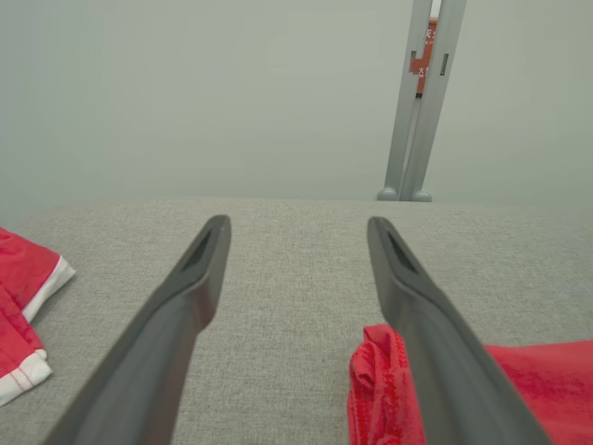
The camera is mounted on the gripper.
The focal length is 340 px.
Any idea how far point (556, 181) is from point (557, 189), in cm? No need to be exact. 2
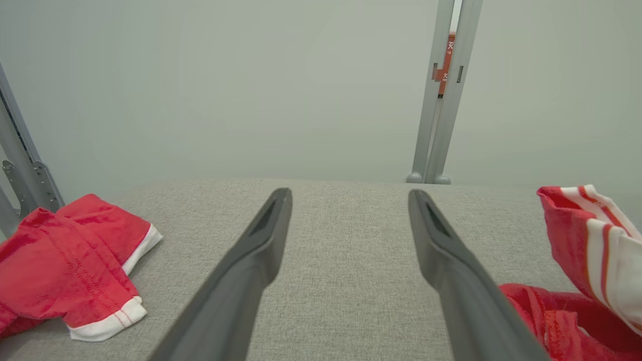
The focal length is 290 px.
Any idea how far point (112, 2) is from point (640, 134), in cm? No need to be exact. 120
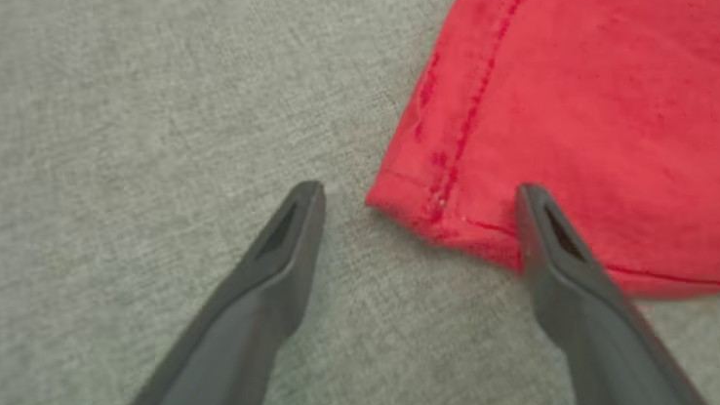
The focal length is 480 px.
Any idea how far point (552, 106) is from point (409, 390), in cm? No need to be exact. 8
